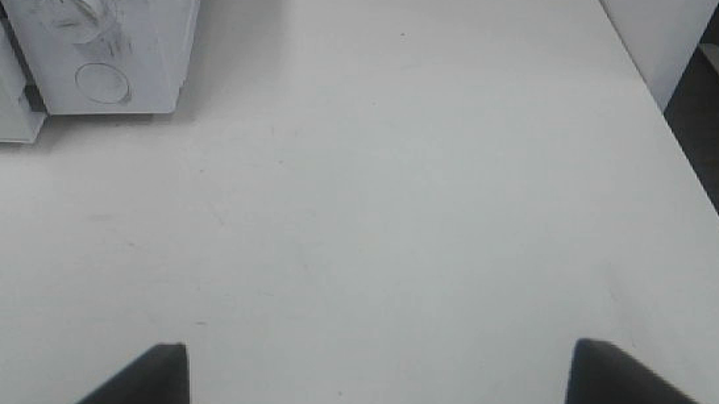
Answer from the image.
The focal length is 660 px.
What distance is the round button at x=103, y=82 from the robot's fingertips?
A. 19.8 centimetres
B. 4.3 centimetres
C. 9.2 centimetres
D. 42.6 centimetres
D
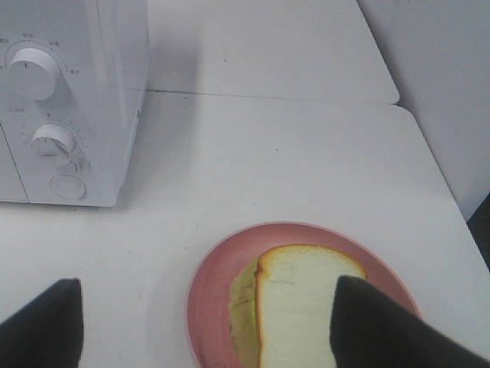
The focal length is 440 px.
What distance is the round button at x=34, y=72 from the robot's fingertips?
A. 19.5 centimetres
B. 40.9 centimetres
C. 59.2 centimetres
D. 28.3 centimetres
D
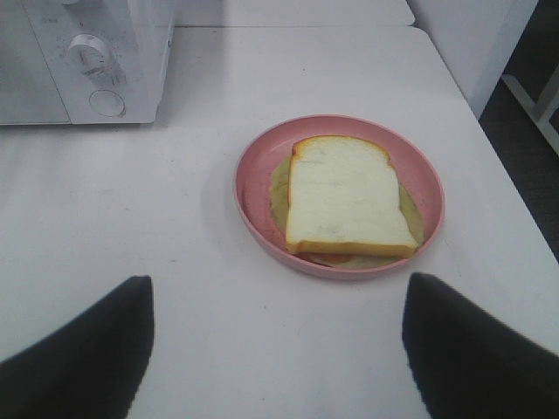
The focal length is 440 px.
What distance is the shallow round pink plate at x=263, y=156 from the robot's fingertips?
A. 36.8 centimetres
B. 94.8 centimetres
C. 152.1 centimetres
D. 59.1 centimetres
A
